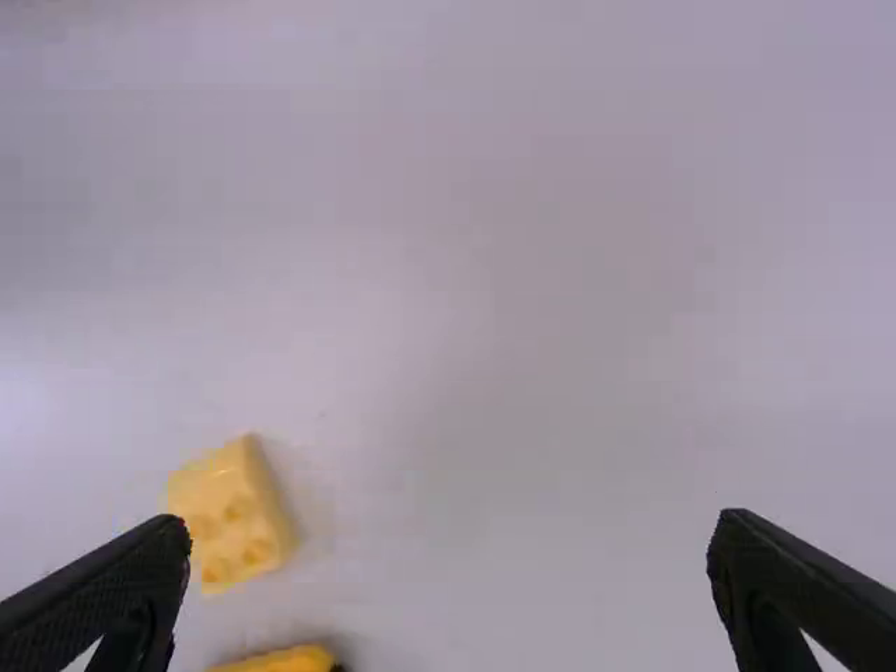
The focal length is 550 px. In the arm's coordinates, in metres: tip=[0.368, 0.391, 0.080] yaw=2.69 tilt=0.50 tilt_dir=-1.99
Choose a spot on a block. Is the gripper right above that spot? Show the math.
Block: pixel (226, 497)
Where the gripper would land: (460, 450)
Error right in the picture ≈ -0.080 m
Error up in the picture ≈ -0.012 m
Picture right, in the arm's axes = (cos(yaw), sin(yaw)) = (cos(2.69), sin(2.69)) = (-0.900, 0.436)
Picture up, in the arm's axes = (-sin(yaw), cos(yaw)) = (-0.436, -0.900)
Move = error right * picture right + error up * picture up = -0.080 * (-0.900, 0.436) + (-0.012) * (-0.436, -0.900) = (0.077, -0.024) m
Target = tip + move = (0.368, 0.391) + (0.077, -0.024) = (0.445, 0.367) m
Distance to move = sqrt(0.077^2 + (-0.024)^2) = 0.081 m
Lined up (within 0.02 m)? 0.081 >= 0.02, so no
